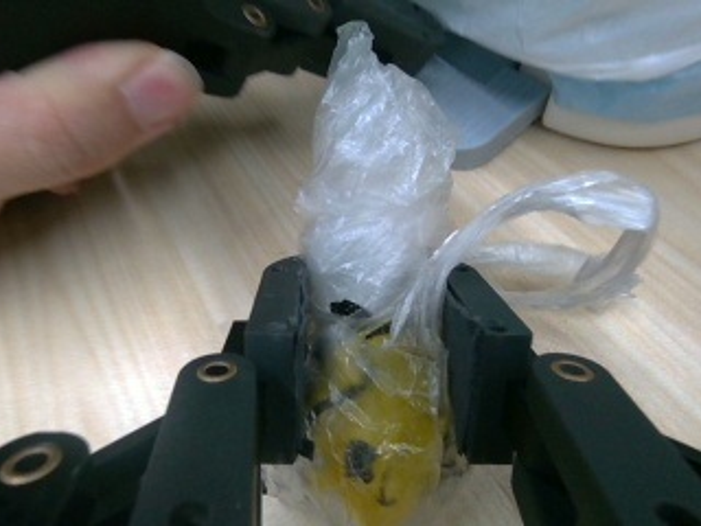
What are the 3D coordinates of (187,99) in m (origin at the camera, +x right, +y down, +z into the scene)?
(-0.035, -0.035, 0.099)

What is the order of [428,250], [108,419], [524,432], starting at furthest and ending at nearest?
[108,419], [428,250], [524,432]

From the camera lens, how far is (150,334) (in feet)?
0.419

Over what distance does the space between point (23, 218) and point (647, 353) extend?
18.7 cm

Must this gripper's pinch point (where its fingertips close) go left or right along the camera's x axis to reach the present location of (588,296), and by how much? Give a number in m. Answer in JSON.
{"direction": "right", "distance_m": 0.051}

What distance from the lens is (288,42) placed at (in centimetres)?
10.8

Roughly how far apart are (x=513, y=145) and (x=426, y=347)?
0.099 m

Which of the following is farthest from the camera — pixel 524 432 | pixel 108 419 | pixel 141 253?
pixel 141 253

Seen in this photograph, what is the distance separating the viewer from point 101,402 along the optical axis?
4.67 inches

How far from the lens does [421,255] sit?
0.299ft

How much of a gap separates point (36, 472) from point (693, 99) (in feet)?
0.526

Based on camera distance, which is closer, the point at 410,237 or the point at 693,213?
the point at 410,237

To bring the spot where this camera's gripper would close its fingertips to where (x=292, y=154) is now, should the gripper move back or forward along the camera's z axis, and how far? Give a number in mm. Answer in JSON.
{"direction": "forward", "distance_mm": 47}

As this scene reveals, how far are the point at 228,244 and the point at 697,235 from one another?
0.135m

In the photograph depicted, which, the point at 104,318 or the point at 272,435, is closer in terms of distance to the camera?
the point at 272,435

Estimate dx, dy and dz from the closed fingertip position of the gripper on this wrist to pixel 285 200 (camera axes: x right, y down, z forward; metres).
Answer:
(-0.023, -0.026, 0.038)

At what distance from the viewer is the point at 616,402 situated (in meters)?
0.063

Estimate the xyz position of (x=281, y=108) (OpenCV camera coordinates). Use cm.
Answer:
(-2.5, -5.6, 17.1)

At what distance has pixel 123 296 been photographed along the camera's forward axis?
13.4cm

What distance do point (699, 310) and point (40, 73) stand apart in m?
0.164

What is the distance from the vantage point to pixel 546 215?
0.433 ft

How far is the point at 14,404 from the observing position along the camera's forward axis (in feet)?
0.389

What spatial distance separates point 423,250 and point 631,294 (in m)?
0.073

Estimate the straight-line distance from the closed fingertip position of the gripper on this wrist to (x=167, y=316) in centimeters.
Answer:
5.7

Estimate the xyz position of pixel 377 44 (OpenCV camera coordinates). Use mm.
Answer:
(7, -61, 133)

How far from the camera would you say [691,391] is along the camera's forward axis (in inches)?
4.67
